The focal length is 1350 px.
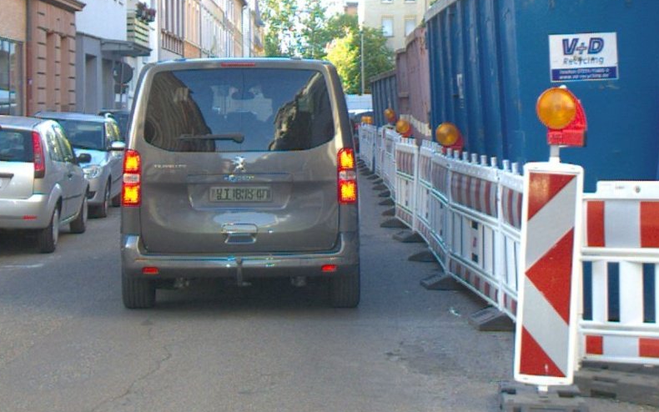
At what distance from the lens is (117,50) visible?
135 feet

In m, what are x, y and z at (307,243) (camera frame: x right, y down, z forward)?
(-0.16, 0.25, 9.75)

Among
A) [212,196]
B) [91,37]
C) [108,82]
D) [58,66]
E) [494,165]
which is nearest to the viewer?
[212,196]

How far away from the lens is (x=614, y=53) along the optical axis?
8890 millimetres

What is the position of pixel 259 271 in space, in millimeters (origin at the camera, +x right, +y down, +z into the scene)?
(-506, 439, 9636)

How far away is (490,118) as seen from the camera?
10.8 metres

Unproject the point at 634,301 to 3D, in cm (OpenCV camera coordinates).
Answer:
(198, 59, 891)

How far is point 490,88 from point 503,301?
1.77 meters

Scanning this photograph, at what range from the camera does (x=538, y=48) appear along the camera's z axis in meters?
8.88

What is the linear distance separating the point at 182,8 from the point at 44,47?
36341mm

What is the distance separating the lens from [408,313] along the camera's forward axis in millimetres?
10309

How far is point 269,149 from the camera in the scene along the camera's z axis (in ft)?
31.8

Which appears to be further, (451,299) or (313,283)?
(451,299)

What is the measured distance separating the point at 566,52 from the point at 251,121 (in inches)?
91.1

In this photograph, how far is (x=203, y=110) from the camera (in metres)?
9.75

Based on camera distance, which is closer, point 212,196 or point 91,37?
point 212,196

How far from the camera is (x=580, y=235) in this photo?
6973 millimetres

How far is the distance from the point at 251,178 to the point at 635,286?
2.77m

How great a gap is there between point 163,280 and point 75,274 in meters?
3.24

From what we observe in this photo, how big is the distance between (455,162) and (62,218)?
5.85 metres

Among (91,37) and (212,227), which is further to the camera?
(91,37)

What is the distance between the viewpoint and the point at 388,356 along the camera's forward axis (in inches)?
336

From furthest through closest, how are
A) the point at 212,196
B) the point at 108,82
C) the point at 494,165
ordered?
the point at 108,82 > the point at 494,165 > the point at 212,196
